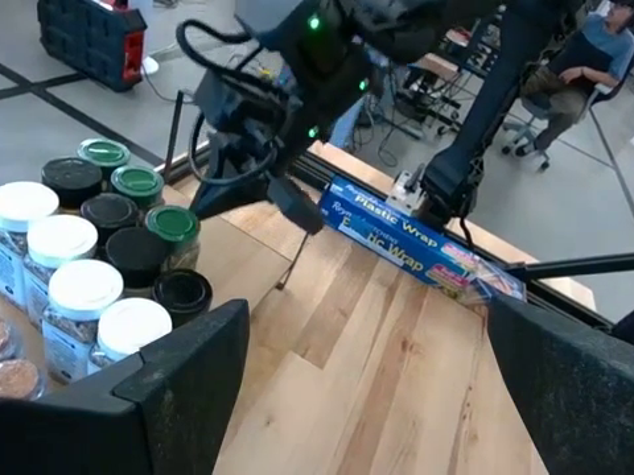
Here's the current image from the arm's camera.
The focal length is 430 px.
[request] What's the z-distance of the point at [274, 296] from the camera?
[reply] The camera is 55.0 cm from the point at [274, 296].
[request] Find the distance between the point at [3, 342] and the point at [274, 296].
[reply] I'd say 30.1 cm.
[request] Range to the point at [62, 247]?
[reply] I'd say 30.5 cm.
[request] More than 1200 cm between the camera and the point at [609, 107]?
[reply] No.
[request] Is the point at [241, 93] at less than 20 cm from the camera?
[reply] No.
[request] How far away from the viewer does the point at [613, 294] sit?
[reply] It's 246.5 cm away.
